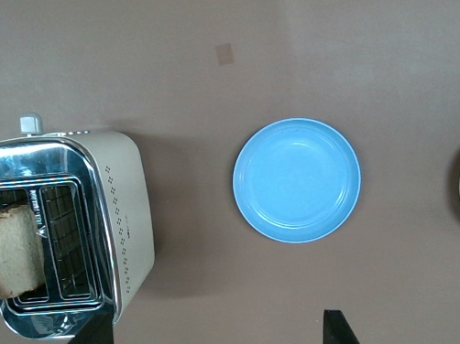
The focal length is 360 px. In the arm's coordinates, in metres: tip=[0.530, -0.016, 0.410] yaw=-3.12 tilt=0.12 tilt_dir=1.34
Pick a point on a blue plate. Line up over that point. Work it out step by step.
Blue plate: pixel (296, 182)
Where the gripper would land: (243, 171)
Gap right in the picture: about 0.084 m
Gap up in the picture: about -0.021 m
Picture right, in the arm's axes = (cos(yaw), sin(yaw)) = (cos(-3.12), sin(-3.12)) = (-1.000, -0.022)
Picture up, in the arm's axes = (-sin(yaw), cos(yaw)) = (0.022, -1.000)
Move = gap right * picture right + gap up * picture up = 0.084 * (-1.000, -0.022) + (-0.021) * (0.022, -1.000) = (-0.084, 0.019) m
Goal = tip + move = (0.530, -0.016) + (-0.084, 0.019) = (0.446, 0.003) m
Distance to move = sqrt((-0.084)^2 + 0.019^2) = 0.086 m
Lined up before the move (within 0.02 m)? 0.086 >= 0.02, so no
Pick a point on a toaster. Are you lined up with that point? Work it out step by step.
Toaster: pixel (80, 180)
Where the gripper would land: (243, 171)
Gap right in the picture: about -0.179 m
Gap up in the picture: about 0.021 m (measured parallel to the ground, though from here the point appears below the landing spot)
Picture right, in the arm's axes = (cos(yaw), sin(yaw)) = (cos(-3.12), sin(-3.12)) = (-1.000, -0.022)
Picture up, in the arm's axes = (-sin(yaw), cos(yaw)) = (0.022, -1.000)
Move = gap right * picture right + gap up * picture up = -0.179 * (-1.000, -0.022) + 0.021 * (0.022, -1.000) = (0.179, -0.017) m
Goal = tip + move = (0.530, -0.016) + (0.179, -0.017) = (0.709, -0.033) m
Distance to move = sqrt(0.179^2 + (-0.017)^2) = 0.180 m
Lined up (within 0.02 m)? 0.180 >= 0.02, so no
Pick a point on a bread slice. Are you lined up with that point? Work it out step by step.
Bread slice: pixel (5, 243)
Where the gripper would land: (243, 171)
Gap right in the picture: about -0.258 m
Gap up in the picture: about -0.043 m
Picture right, in the arm's axes = (cos(yaw), sin(yaw)) = (cos(-3.12), sin(-3.12)) = (-1.000, -0.022)
Picture up, in the arm's axes = (-sin(yaw), cos(yaw)) = (0.022, -1.000)
Move = gap right * picture right + gap up * picture up = -0.258 * (-1.000, -0.022) + (-0.043) * (0.022, -1.000) = (0.257, 0.049) m
Goal = tip + move = (0.530, -0.016) + (0.257, 0.049) = (0.787, 0.033) m
Distance to move = sqrt(0.257^2 + 0.049^2) = 0.262 m
Lined up (within 0.02 m)? 0.262 >= 0.02, so no
